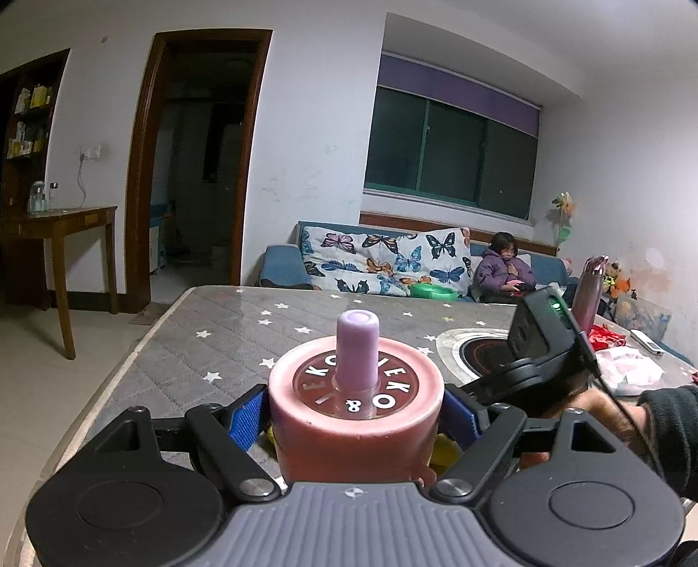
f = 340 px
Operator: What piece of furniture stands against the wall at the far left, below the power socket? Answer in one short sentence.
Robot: It is a wooden table.
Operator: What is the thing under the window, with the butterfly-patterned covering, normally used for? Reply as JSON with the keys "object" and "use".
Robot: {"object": "sofa", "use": "sitting or lounging on"}
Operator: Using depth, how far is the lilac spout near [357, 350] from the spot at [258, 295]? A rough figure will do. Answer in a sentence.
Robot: My estimate is 2 feet.
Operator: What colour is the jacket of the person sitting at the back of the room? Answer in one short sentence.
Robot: The jacket is purple.
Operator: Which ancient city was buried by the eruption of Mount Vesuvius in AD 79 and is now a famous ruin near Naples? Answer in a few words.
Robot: Pompeii
